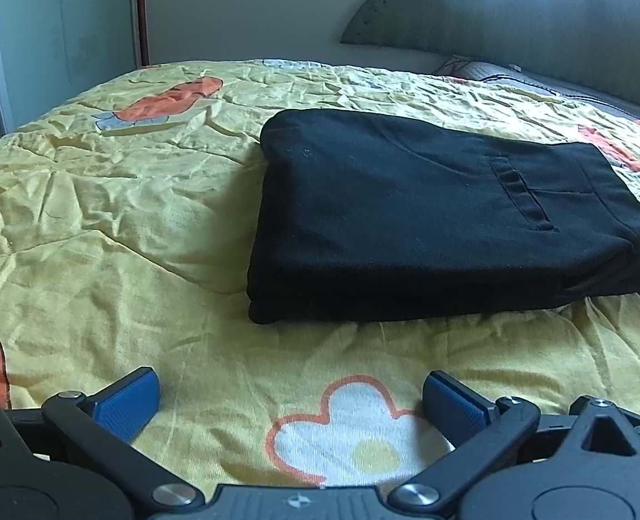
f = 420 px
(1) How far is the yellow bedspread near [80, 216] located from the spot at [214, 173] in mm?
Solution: 98mm
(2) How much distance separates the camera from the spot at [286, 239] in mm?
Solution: 178mm
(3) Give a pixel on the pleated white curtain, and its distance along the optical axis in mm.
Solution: Pleated white curtain not found
